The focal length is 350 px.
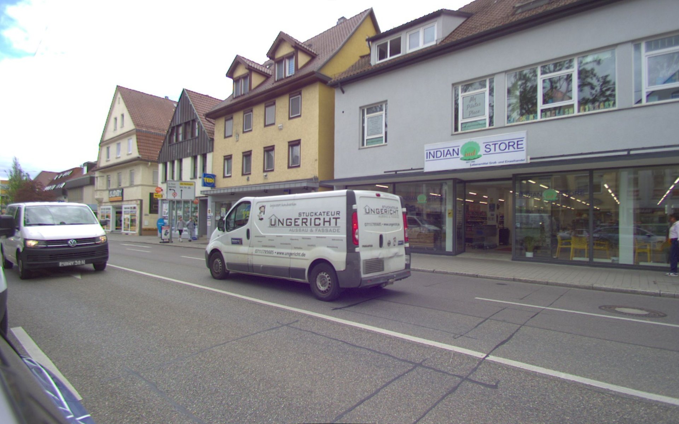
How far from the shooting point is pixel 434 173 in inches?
506

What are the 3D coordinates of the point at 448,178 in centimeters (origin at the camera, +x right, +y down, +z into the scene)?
(449, -125, 1389)

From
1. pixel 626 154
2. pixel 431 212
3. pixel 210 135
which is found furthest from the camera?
pixel 210 135

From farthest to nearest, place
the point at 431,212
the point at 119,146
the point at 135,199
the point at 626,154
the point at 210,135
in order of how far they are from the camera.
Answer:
the point at 119,146
the point at 135,199
the point at 210,135
the point at 626,154
the point at 431,212

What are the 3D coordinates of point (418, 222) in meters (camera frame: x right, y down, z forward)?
(1.33, 0.18, 5.56)

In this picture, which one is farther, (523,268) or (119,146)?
(119,146)

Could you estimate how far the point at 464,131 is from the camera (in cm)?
1341

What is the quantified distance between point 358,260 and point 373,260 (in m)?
0.30

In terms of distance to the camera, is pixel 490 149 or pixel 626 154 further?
pixel 490 149

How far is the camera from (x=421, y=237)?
5559 mm

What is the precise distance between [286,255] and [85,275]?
597cm

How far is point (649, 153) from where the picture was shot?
9055 millimetres

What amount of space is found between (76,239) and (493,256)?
1350cm

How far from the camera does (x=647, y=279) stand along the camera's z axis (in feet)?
27.9

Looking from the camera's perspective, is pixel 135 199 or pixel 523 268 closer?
pixel 523 268

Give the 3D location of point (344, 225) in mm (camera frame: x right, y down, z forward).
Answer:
(171, 239, 5897)

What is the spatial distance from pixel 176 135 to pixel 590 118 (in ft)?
90.9

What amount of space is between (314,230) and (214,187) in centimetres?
2027

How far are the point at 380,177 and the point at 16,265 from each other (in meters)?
11.7

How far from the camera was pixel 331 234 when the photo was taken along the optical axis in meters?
6.07

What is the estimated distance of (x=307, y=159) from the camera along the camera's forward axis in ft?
62.0

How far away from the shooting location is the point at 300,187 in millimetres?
18265

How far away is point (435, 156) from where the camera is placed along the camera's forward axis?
13.0m
